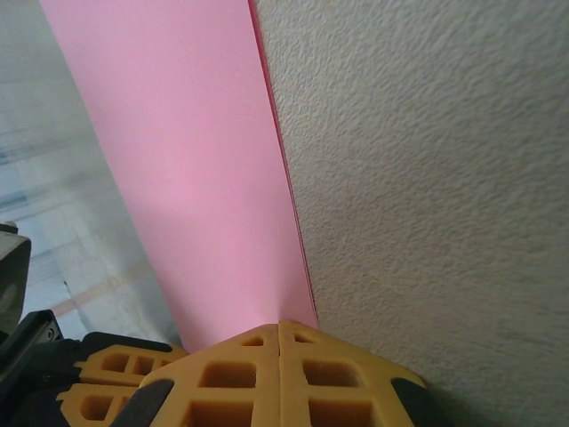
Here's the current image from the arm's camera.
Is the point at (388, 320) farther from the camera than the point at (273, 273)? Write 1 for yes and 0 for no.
0
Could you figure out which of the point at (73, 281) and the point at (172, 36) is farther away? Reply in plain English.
Seen from the camera, of the point at (73, 281) and the point at (172, 36) the further one is the point at (73, 281).
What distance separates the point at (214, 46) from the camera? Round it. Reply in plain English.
The distance between the lens and the point at (214, 46) is 6 cm.
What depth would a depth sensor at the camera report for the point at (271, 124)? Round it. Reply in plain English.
The point at (271, 124) sits 6 cm from the camera.
